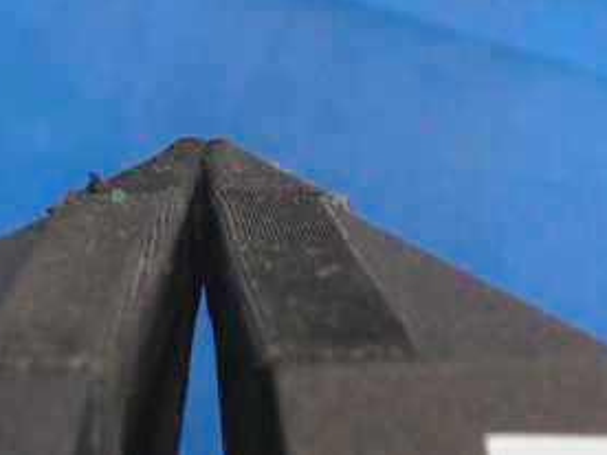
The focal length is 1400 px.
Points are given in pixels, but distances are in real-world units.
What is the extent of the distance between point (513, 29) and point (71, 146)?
0.101 meters

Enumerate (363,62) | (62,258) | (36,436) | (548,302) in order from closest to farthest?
1. (36,436)
2. (62,258)
3. (548,302)
4. (363,62)

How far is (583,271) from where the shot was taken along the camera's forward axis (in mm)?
274

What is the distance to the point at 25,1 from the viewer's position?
0.297 m

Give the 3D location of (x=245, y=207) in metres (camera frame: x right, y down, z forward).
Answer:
(-0.005, -0.002, 0.121)

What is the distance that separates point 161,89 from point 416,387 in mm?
218

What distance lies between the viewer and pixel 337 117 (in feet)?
0.946

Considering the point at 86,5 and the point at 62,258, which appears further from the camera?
the point at 86,5

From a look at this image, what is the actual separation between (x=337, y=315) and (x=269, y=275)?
11 mm

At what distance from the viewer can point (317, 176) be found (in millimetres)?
279

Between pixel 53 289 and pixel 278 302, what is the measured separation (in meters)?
0.015

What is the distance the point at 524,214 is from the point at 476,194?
10 mm

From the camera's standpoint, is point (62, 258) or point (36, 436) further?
point (62, 258)

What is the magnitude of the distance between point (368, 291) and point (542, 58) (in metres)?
0.219

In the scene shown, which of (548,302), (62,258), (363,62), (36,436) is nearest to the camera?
(36,436)

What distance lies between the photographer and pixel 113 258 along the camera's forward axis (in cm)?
10.2

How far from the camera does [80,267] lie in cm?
9.9

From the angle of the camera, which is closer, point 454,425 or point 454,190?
point 454,425

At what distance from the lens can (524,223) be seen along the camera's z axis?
0.279m

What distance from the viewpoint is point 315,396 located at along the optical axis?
0.074 m

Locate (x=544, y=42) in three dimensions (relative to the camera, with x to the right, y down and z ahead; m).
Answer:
(0.052, -0.040, 0.307)

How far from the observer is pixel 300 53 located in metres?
0.298

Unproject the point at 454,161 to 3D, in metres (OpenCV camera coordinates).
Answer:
(0.030, -0.013, 0.285)
